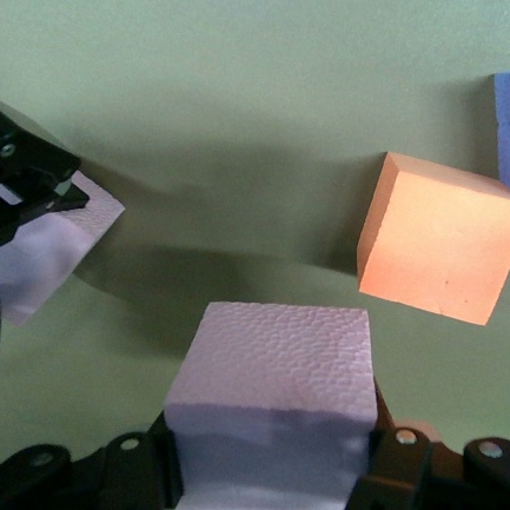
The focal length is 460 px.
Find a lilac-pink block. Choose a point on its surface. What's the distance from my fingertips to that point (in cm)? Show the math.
Where the fingertips would meet: pixel (280, 395), depth ≈ 16.4 cm
Lilac-pink block: pixel (272, 410), depth ≈ 11.6 cm
Ahead = object depth - fingertip depth = 11.6 - 16.4 = -4.8 cm
Right of the fingertips ≈ 0.1 cm
Down from the fingertips ≈ -1.3 cm
Total distance = √(ahead² + right² + down²) = √((-4.8)² + 0.1² + (-1.3)²) = 5.0 cm
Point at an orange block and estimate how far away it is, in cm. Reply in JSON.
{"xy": [444, 230], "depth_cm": 19.4}
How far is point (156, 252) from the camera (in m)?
0.276
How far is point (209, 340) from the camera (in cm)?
14.7
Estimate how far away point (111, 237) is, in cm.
27.6
